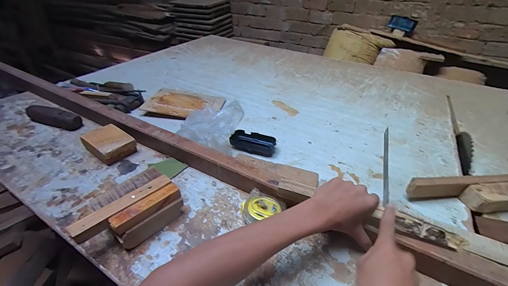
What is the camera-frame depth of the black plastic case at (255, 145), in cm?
57.7
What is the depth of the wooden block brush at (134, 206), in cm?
37.9
